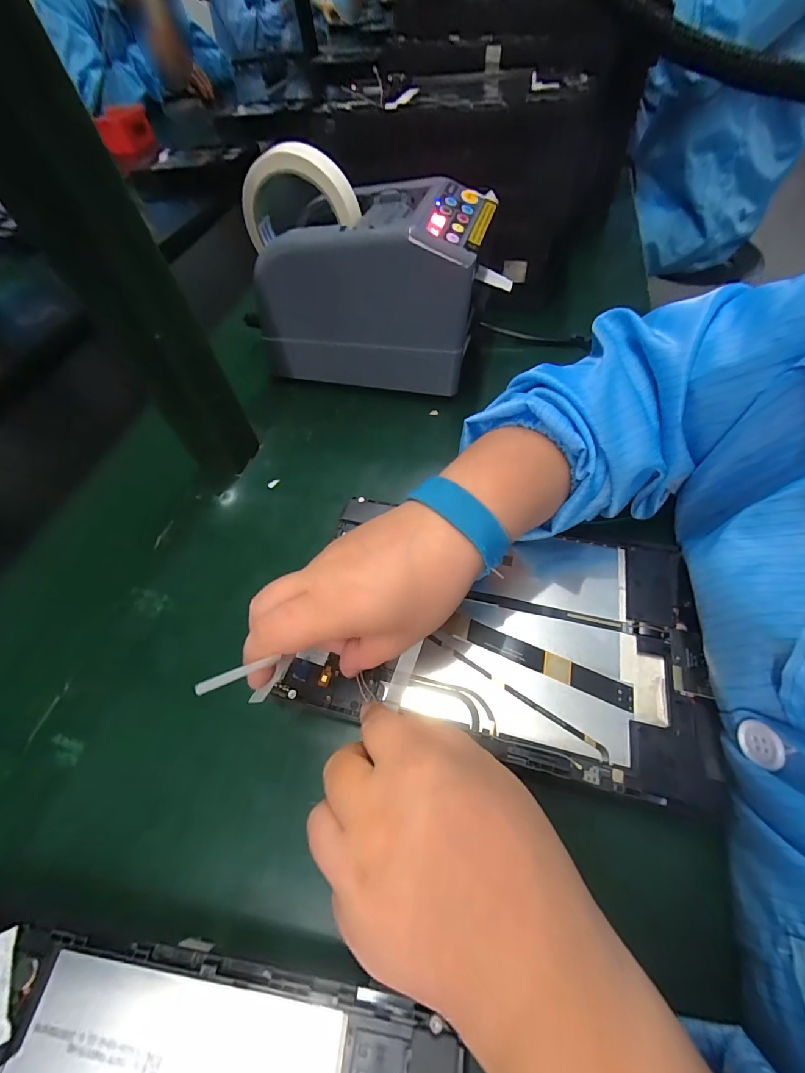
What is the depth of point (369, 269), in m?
0.305
